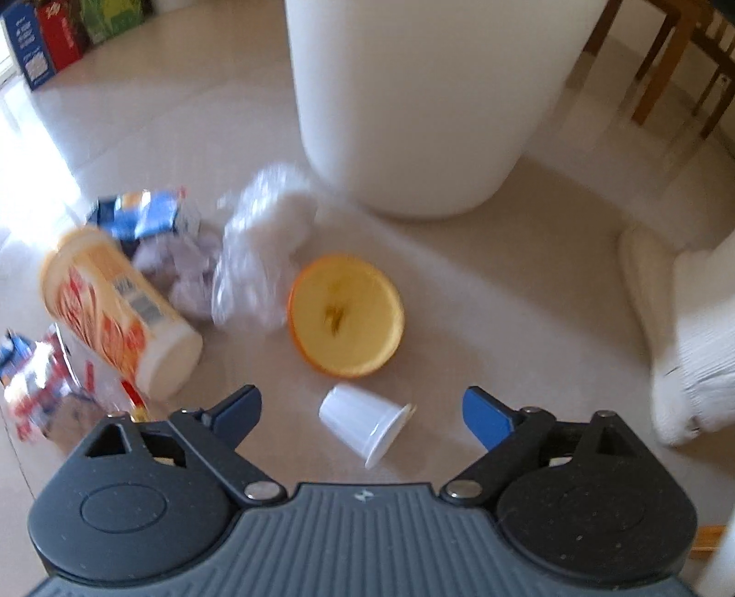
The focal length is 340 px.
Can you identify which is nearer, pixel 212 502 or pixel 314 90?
pixel 212 502

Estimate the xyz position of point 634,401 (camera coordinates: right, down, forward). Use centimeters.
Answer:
(22.2, 7.8, 20.8)

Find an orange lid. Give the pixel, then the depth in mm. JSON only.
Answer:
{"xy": [347, 315], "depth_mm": 219}

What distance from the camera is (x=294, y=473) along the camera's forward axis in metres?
0.191

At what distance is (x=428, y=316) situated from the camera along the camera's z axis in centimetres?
23.6

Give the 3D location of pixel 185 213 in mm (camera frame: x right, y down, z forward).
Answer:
(-144, -76, 244)

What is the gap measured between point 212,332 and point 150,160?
0.241 m

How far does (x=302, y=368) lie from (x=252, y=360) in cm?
3.4

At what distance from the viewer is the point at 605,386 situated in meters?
0.214

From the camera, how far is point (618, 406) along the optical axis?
20.8 centimetres

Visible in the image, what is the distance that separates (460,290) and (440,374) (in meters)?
0.065

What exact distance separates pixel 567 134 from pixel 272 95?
0.373 meters

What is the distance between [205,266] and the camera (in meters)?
0.226

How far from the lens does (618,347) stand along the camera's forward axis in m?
0.227

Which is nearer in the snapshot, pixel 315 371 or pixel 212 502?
pixel 212 502

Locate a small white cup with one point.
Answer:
[363, 423]

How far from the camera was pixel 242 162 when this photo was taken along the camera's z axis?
30.0cm

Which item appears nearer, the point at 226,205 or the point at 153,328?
the point at 153,328

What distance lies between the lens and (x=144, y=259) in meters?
0.213
